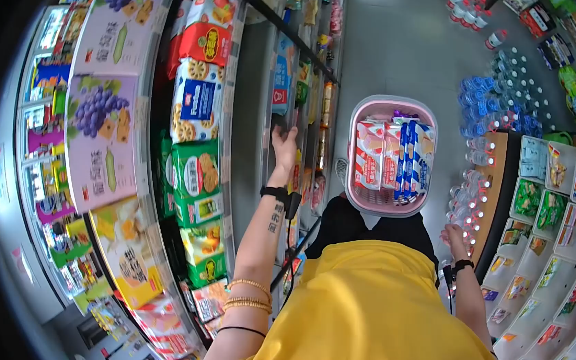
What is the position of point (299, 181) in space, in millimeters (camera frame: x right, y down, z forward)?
(53, 6, 942)

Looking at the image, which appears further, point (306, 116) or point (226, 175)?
point (306, 116)

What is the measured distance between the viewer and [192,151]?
36.7 cm

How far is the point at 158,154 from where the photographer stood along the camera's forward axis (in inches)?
14.89

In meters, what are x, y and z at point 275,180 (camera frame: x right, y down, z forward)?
(-0.031, 0.002, 0.510)

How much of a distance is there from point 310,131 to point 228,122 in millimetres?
681

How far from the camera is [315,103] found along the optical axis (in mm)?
994

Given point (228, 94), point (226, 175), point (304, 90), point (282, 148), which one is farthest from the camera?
point (304, 90)

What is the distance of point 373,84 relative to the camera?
4.933 ft

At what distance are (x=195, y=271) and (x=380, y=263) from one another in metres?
0.407

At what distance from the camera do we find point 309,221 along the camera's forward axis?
1241 millimetres

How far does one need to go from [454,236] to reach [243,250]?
2.078 feet

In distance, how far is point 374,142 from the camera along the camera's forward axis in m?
0.653

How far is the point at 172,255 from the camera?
1.746 feet

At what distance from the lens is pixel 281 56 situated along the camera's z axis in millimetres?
591

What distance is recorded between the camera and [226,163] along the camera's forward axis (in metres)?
0.440

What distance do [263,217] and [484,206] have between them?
127.4 centimetres

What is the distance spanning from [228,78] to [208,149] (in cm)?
15.2

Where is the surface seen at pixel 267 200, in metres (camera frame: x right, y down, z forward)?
(-0.049, 0.048, 0.487)

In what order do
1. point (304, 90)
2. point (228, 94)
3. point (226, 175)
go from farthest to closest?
point (304, 90) > point (226, 175) > point (228, 94)

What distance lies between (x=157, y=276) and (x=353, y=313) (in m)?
0.373

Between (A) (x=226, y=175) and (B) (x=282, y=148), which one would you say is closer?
(A) (x=226, y=175)

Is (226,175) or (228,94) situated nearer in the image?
(228,94)
